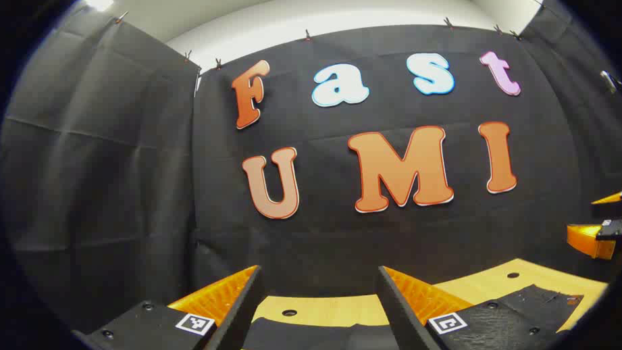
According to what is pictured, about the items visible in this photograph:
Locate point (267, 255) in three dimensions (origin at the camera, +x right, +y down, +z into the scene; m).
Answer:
(-0.195, 0.405, 0.892)

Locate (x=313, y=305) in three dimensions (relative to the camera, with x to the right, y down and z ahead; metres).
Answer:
(0.006, 0.574, 0.701)

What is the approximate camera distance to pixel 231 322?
0.237 ft

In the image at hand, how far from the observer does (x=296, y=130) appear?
88.1 centimetres

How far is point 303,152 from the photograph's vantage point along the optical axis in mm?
864

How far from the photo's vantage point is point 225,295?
9.9cm

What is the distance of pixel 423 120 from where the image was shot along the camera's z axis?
71.1 centimetres

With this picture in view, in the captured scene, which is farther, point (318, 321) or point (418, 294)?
point (318, 321)

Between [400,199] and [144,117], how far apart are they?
3.837ft

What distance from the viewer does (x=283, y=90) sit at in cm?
92.3

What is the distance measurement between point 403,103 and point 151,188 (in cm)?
112.1

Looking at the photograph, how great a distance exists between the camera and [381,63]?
0.777 meters

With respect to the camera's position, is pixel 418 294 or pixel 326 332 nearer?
pixel 418 294

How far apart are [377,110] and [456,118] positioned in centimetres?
31.5

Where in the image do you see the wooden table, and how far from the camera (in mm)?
(325, 309), 656 mm

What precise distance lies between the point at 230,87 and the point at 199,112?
0.235 m

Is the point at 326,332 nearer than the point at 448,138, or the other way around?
the point at 326,332

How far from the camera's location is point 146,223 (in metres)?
0.685
